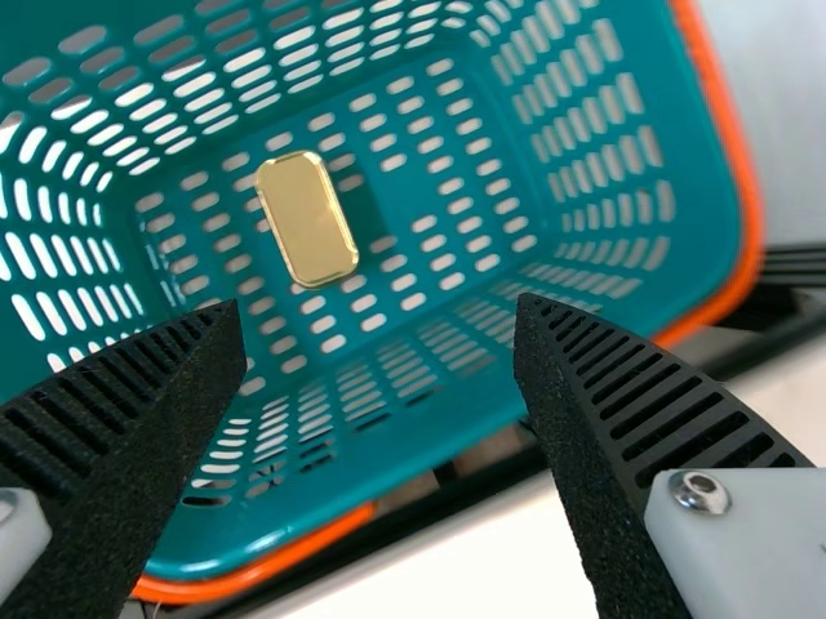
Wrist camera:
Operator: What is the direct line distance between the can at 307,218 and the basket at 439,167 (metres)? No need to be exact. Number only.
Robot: 0.13
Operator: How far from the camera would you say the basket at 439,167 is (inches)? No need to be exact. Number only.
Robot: 17
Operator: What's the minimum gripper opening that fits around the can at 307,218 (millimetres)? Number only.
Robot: 51
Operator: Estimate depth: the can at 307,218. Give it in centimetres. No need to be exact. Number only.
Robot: 36
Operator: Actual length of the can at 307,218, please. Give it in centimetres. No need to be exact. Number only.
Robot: 9
